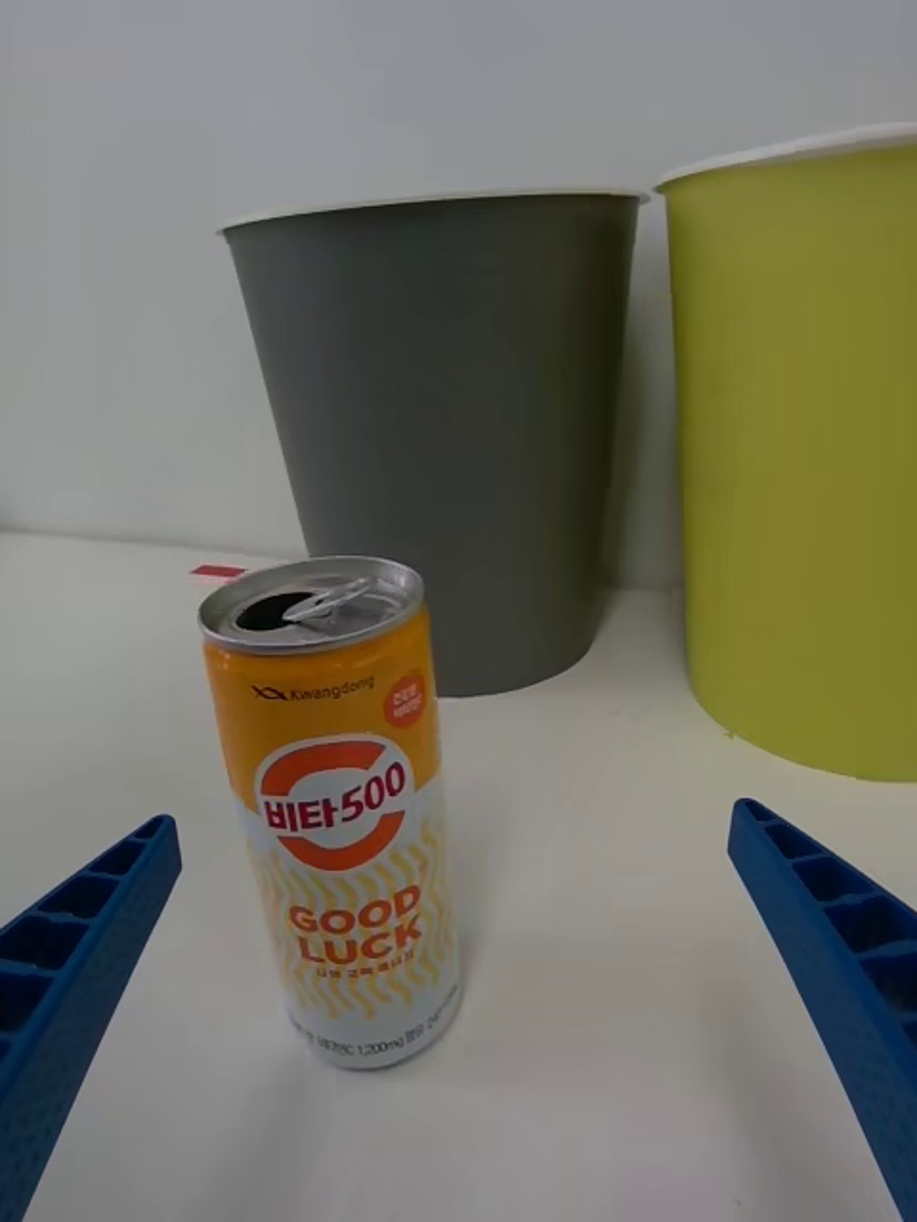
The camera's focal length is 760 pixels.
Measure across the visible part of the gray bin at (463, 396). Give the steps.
Physical size ≈ 22.4 cm
Edge pixels: (430, 202), (464, 693)
Size in pixels = √((464 − 430)² + (693 − 202)²) = 492 px
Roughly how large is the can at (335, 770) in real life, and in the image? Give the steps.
Physical size ≈ 13.8 cm
Edge pixels: (305, 562), (380, 1066)
Size in pixels = √((380 − 305)² + (1066 − 562)²) = 510 px
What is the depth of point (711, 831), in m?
0.286
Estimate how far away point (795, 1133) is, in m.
0.184
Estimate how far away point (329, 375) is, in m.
0.320
